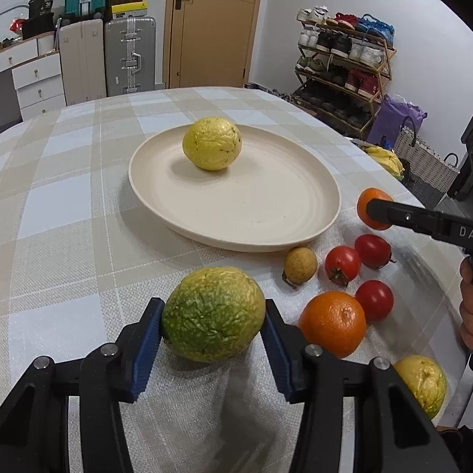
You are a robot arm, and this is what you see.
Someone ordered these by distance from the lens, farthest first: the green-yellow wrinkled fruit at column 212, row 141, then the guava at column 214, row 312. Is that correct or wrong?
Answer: correct
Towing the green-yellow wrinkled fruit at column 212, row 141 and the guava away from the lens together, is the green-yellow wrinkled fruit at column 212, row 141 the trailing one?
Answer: no
